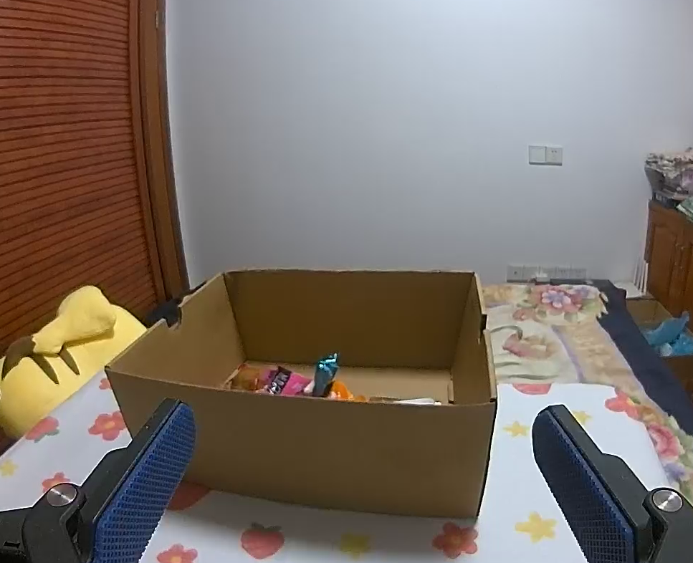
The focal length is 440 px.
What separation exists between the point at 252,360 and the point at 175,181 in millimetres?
2151

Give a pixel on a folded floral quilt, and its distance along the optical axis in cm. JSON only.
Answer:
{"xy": [548, 322], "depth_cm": 125.0}

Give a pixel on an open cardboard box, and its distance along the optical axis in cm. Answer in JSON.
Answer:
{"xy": [333, 451], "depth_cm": 30.0}

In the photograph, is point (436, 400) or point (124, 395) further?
point (436, 400)

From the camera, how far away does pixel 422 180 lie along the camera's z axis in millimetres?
2133

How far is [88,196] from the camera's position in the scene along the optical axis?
107.0cm

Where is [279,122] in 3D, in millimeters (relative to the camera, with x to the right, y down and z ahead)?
(-351, -828, 2176)

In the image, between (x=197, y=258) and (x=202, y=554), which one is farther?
(x=197, y=258)

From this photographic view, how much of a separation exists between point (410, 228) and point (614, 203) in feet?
3.595

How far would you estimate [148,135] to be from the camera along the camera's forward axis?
129.8cm

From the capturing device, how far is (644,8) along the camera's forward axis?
60.73 inches

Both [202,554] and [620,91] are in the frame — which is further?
[620,91]

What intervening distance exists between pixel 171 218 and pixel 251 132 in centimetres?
66.1

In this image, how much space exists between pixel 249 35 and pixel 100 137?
51.44 inches

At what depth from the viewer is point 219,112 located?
2216 mm

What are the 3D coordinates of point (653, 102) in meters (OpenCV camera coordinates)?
(1.554, -0.915, 1.706)

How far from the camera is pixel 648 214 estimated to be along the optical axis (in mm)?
1904

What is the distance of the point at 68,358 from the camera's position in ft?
2.353

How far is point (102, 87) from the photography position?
1.061m
